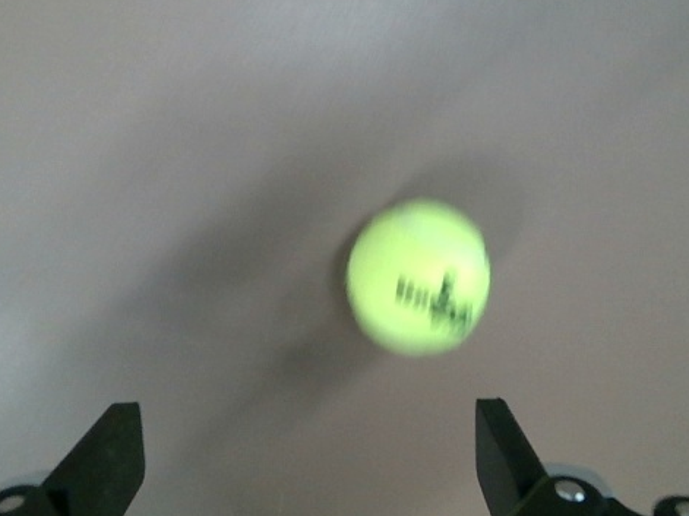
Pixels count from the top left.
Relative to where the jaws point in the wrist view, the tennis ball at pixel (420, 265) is two centimetres up.
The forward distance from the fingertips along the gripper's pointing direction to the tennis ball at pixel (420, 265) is nine centimetres.
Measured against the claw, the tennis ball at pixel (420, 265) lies right.
